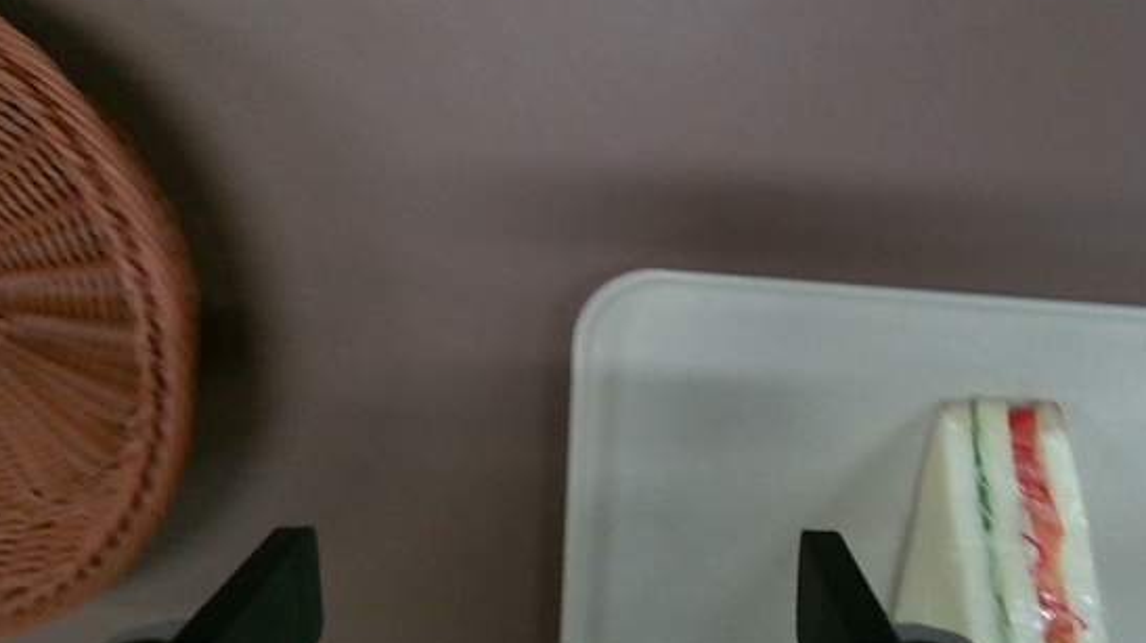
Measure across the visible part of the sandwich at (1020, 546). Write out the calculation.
Physical span ≈ 7.9 cm
Endpoints: (902, 566), (1088, 535)
Span in pixels = sqrt((1088 - 902)^2 + (566 - 535)^2) = 189 px
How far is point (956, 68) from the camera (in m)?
0.309
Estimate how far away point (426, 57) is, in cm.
32.3
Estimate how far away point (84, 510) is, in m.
0.360
